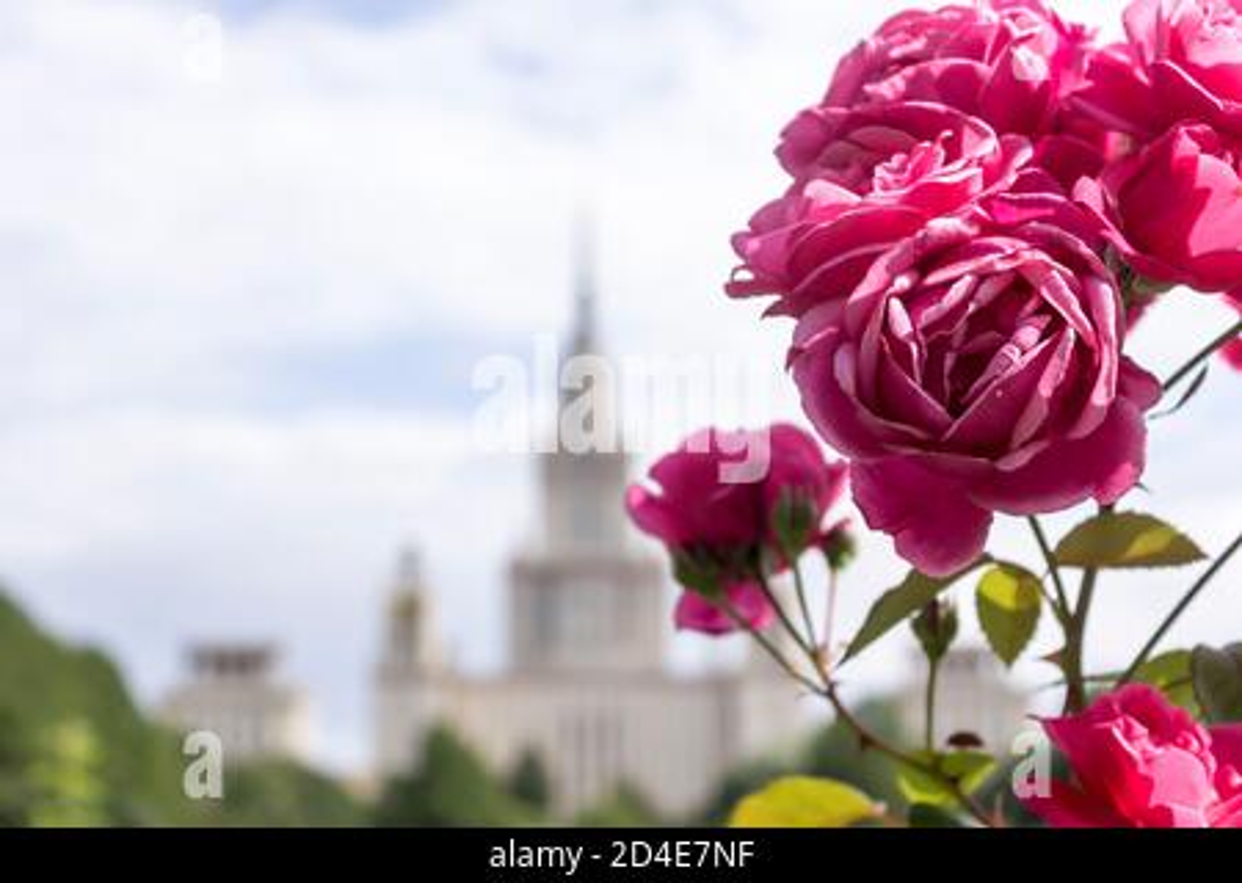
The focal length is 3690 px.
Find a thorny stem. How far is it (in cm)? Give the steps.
Location: (845, 713)
Endpoints: (724, 600), (994, 826)
Size in the image = √((994 − 724)² + (826 − 600)²) = 352 px
True size ≈ 8.8 cm
Depth = focal length × true size / size in the image = 3690 × 8.8 / 352 = 92.3 cm
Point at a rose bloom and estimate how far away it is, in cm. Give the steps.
Location: (978, 379)
Endpoints: (870, 525), (1091, 224)
Size in the image = √((1091 − 870)² + (525 − 224)²) = 373 px
True size ≈ 9.1 cm
Depth = focal length × true size / size in the image = 3690 × 9.1 / 373 = 90.0 cm
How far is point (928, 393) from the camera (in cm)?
90.0
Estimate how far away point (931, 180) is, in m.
0.902
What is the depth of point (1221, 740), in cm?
90.4
